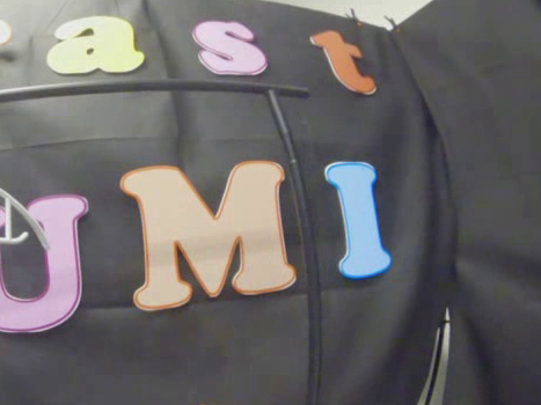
**Question:** Which of the two, the black rail at 86,88 or pixel 297,91, is further from the camera? Format: JSON
**Answer:** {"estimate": "pixel 297,91"}

**Question:** Which of the two, pixel 64,130 or pixel 292,105, is further from the camera? Format: JSON
**Answer:** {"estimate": "pixel 292,105"}

**Question:** Which of the two, pixel 114,296 or pixel 173,65, is further from the camera? Format: JSON
**Answer:** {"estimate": "pixel 173,65"}

**Question:** quick q: pixel 34,385 under 30 centimeters from the cam? Format: JSON
**Answer:** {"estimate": false}

**Question:** Compute the depth of pixel 123,188 in camera coordinates. Report lengths in cm. Format: JSON
**Answer:** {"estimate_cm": 66.5}

